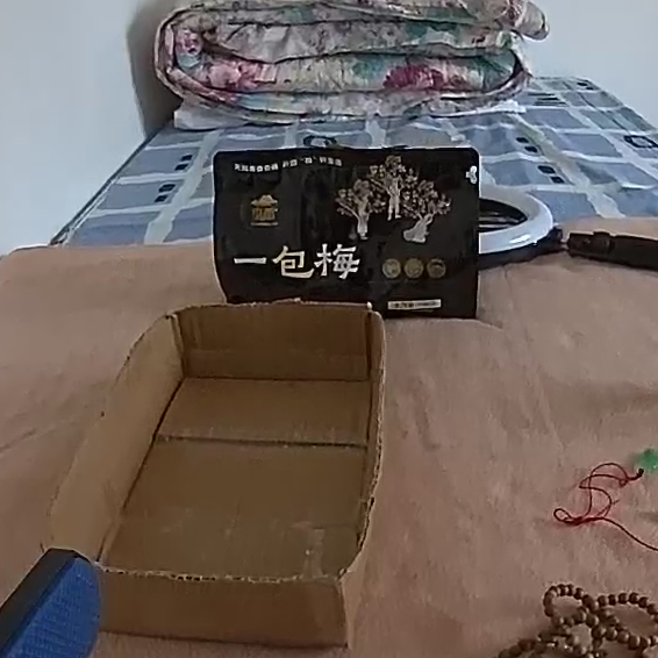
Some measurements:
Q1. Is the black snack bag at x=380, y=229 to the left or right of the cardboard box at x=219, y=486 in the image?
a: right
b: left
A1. a

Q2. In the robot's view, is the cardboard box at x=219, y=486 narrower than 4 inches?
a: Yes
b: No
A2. b

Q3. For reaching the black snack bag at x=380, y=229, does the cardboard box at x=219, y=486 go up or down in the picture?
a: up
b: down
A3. a

